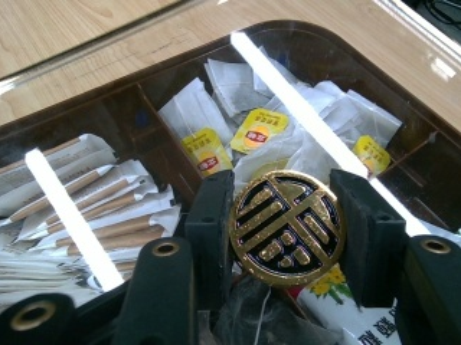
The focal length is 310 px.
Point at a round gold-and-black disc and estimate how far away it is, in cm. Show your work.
Location: (287, 232)
Edges: (287, 171), (287, 285)
Size in the image = 285 − 171 = 114 px
Physical size ≈ 3.1 cm
Distance from the camera = focal length × physical size / size in the image = 310 × 3.1 / 114 = 8.4 cm
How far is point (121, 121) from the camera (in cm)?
19.3
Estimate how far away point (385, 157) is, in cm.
20.0
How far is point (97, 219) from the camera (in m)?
0.157
